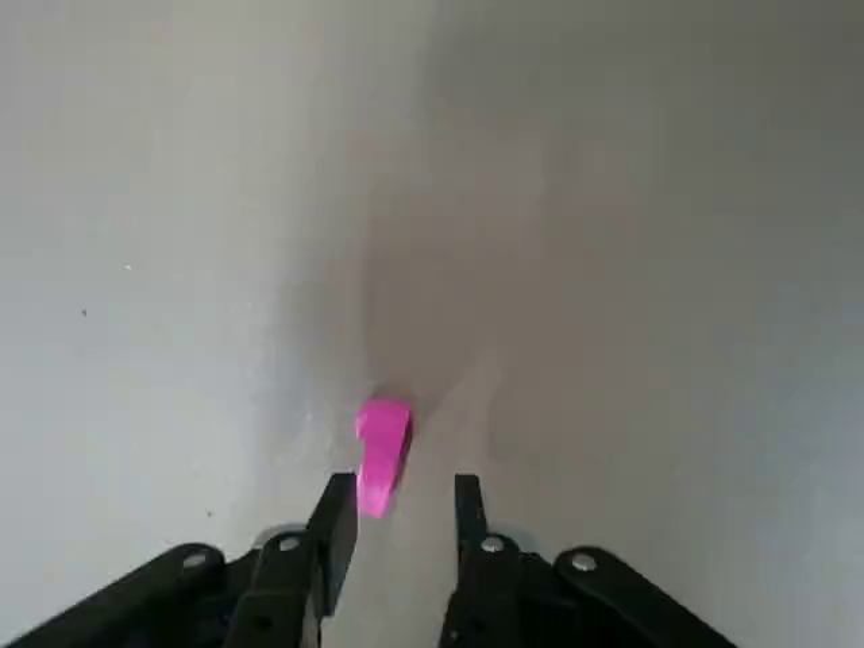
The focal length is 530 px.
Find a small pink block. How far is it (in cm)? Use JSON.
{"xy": [385, 417], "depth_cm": 17.0}
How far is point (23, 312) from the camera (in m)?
0.179
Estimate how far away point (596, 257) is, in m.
0.157
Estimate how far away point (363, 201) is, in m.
0.160
